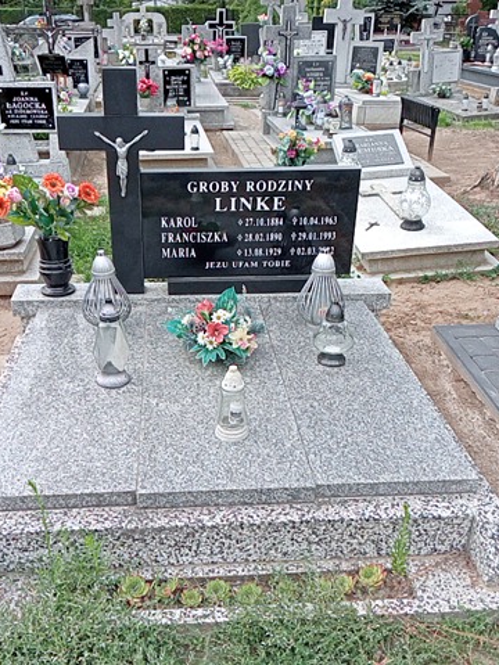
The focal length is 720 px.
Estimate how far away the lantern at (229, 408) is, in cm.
237.0
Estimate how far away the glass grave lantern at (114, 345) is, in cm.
268.3
